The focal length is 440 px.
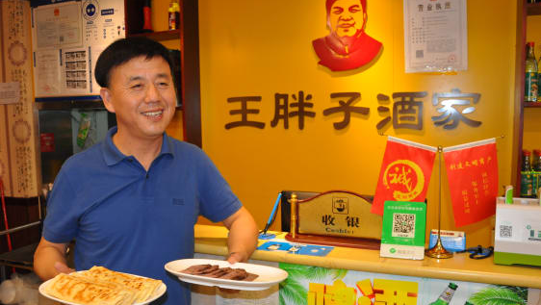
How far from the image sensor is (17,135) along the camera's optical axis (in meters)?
4.32

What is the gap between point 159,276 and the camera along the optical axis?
1492mm

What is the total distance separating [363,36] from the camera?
10.6ft

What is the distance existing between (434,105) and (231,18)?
68.9 inches

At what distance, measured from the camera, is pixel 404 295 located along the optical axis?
160 centimetres

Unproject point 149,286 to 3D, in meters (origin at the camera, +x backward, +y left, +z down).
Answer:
(-1.25, 0.34, 0.38)

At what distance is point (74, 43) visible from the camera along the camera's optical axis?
4.12 m

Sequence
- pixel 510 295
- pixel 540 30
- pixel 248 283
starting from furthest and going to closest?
1. pixel 540 30
2. pixel 510 295
3. pixel 248 283

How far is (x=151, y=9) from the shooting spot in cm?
383

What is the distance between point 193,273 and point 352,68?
2.35 meters

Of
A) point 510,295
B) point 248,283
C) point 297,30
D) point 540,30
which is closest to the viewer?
point 248,283

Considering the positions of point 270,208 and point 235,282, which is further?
point 270,208

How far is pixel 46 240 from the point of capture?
1473 mm

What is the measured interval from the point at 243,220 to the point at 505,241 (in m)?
0.96

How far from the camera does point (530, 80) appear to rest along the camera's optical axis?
274cm

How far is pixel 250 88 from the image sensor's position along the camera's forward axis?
11.8 ft

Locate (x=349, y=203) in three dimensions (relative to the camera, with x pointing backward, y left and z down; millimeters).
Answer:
(-1902, -344, 221)

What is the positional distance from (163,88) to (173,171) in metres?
0.30

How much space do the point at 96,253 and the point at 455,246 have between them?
135 centimetres

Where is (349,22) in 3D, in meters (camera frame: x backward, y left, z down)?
(-3.26, -0.59, -0.97)

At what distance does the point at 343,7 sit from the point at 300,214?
6.26 ft

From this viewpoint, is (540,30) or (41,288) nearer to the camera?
(41,288)

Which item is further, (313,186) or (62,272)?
(313,186)
